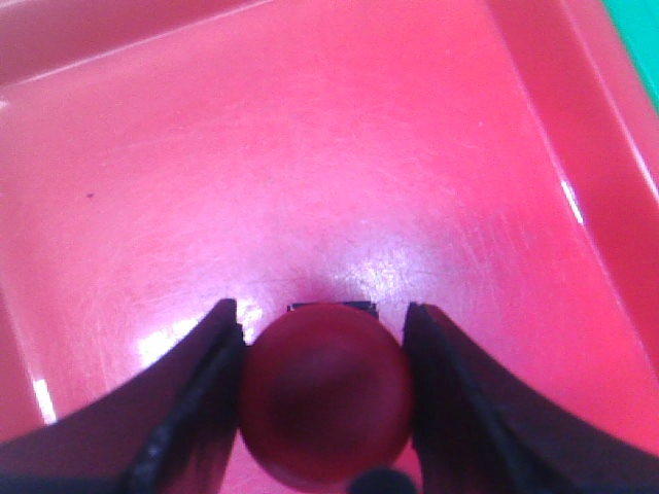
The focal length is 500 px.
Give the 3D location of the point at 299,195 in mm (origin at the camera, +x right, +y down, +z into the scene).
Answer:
(-12, -12, 201)

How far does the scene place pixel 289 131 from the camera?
205 mm

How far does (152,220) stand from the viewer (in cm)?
19.9

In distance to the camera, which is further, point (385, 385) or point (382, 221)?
point (382, 221)

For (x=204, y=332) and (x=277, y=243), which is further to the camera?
(x=277, y=243)

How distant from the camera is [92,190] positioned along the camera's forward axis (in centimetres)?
20.0

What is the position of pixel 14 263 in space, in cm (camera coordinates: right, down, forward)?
(-12.1, 1.5, 19.5)

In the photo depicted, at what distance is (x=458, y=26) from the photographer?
0.212 metres

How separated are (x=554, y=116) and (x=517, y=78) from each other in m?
0.023

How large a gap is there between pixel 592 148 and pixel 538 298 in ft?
0.195

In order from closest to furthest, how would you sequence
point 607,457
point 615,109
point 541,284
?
point 607,457 → point 615,109 → point 541,284

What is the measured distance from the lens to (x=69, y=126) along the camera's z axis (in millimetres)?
203

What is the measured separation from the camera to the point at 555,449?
0.066m

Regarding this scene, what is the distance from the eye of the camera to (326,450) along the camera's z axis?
10.1 cm

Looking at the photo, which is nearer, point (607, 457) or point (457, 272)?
point (607, 457)

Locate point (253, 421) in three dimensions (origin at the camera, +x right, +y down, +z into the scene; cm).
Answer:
(-1.6, 4.0, 10.4)

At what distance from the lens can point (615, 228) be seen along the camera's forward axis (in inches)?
7.40

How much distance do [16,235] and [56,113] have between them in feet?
0.165

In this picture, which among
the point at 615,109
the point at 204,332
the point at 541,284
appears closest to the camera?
the point at 204,332

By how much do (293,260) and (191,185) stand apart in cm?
5.1

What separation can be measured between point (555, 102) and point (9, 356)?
0.738 ft

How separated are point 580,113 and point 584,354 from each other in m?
0.090

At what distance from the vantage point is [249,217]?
19.9 cm
